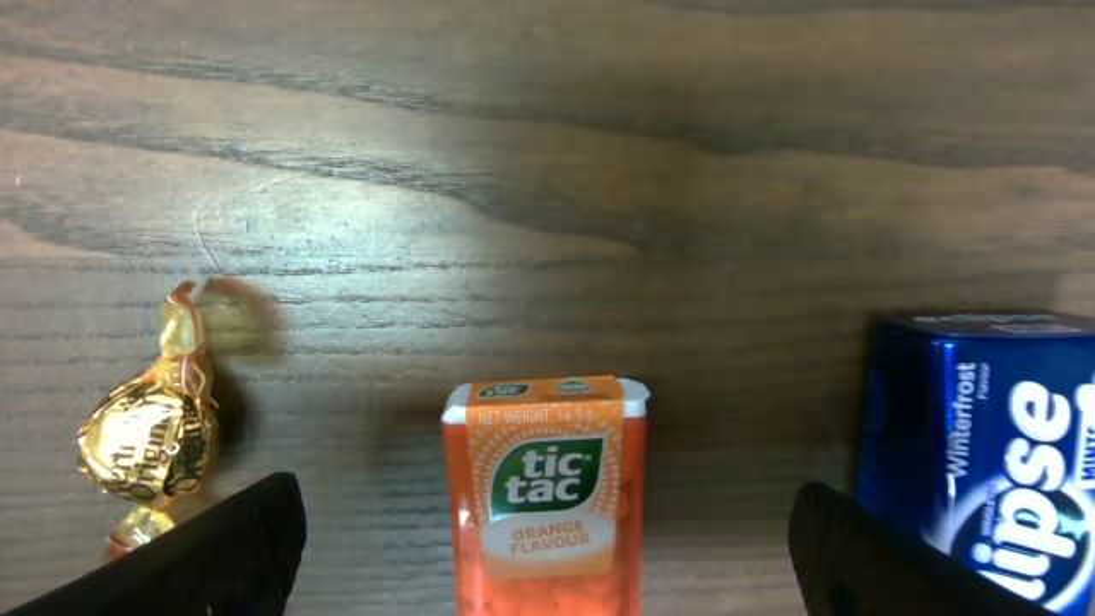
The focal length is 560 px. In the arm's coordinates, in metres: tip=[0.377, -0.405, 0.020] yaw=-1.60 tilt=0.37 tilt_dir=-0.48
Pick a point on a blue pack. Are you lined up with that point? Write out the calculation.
Blue pack: pixel (993, 435)
Going straight down, the gripper lands at: (532, 493)
Offset right in the picture ≈ 0.082 m
Offset up in the picture ≈ 0.012 m
Picture right, in the arm's axes = (cos(yaw), sin(yaw)) = (cos(-1.60), sin(-1.60)) = (-0.029, -1.000)
Picture up, in the arm's axes = (-sin(yaw), cos(yaw)) = (1.000, -0.029)
Move = offset right * picture right + offset up * picture up = 0.082 * (-0.029, -1.000) + 0.012 * (1.000, -0.029) = (0.010, -0.082) m
Goal = tip + move = (0.377, -0.405) + (0.010, -0.082) = (0.387, -0.487) m
Distance to move = sqrt(0.010^2 + (-0.082)^2) = 0.083 m
Lined up (within 0.02 m)? 0.083 >= 0.02, so no
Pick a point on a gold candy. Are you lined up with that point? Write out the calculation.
Gold candy: pixel (151, 435)
Going straight down, the gripper lands at: (532, 493)
Offset right in the picture ≈ -0.070 m
Offset up in the picture ≈ 0.011 m
Picture right, in the arm's axes = (cos(yaw), sin(yaw)) = (cos(-1.60), sin(-1.60)) = (-0.029, -1.000)
Picture up, in the arm's axes = (-sin(yaw), cos(yaw)) = (1.000, -0.029)
Move = offset right * picture right + offset up * picture up = -0.070 * (-0.029, -1.000) + 0.011 * (1.000, -0.029) = (0.013, 0.070) m
Goal = tip + move = (0.377, -0.405) + (0.013, 0.070) = (0.390, -0.335) m
Distance to move = sqrt(0.013^2 + 0.070^2) = 0.071 m
Lined up (within 0.02 m)? 0.071 >= 0.02, so no
